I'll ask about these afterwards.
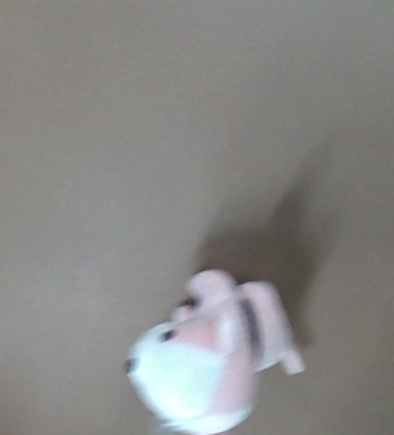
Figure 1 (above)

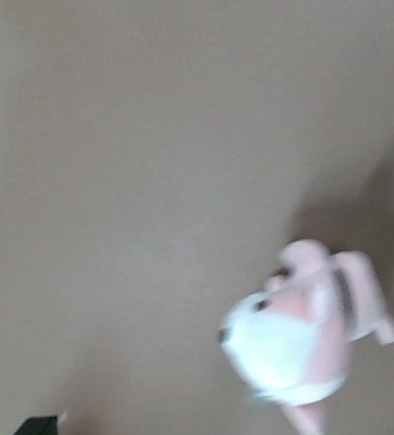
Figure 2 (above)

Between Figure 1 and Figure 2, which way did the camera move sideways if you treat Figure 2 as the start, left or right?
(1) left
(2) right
(2)
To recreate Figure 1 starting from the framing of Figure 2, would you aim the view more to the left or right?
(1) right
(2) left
(1)
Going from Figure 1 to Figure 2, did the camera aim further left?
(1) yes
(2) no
(1)
